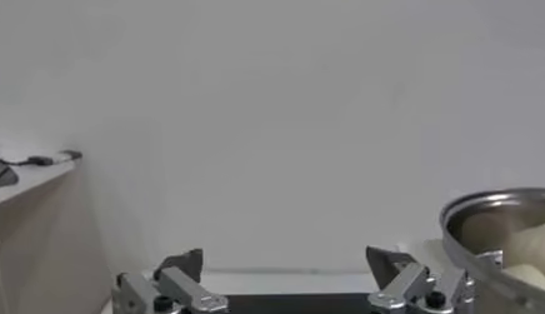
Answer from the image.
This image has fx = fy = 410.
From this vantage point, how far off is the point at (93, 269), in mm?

754

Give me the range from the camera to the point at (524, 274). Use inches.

12.7

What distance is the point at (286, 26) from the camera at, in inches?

25.8

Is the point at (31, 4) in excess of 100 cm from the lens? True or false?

false

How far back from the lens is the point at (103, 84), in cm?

68.8

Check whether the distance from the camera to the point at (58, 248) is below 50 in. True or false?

true

